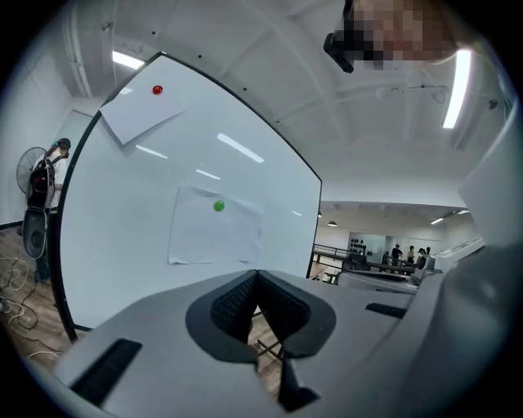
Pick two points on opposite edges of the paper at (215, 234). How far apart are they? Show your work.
Real span ≈ 20.7 cm
Opposite edges: (213, 262), (219, 193)
Span in the image = √((219 − 213)² + (262 − 193)²) = 69 px
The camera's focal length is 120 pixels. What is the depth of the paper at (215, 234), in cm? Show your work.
Distance = focal length × real span / span in the image = 120 × 20.7 / 69 = 36.0 cm
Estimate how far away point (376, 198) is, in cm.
203.1
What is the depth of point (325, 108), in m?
1.882
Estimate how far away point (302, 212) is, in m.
0.707
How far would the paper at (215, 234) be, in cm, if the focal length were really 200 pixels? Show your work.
Distance = focal length × real span / span in the image = 200 × 20.7 / 69 = 60.0 cm
